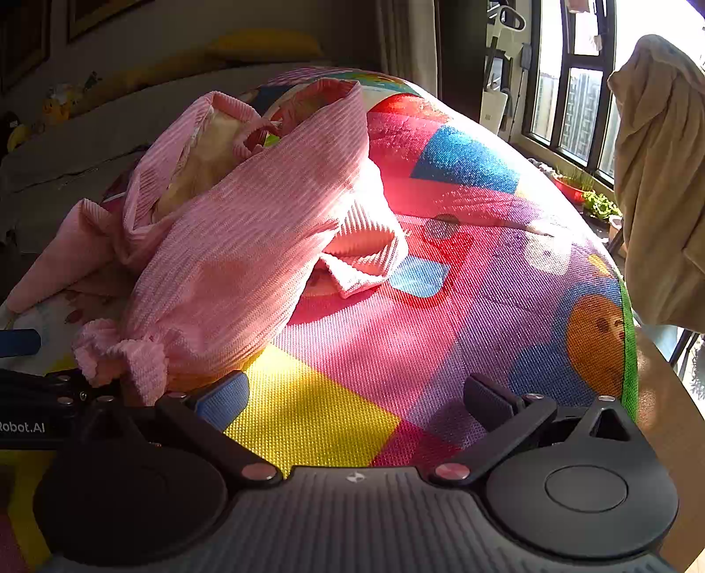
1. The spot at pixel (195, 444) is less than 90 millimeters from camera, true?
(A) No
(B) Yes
B
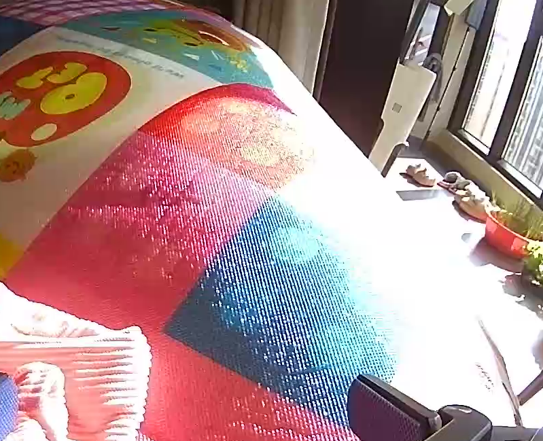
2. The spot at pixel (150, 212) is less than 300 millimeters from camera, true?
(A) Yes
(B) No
A
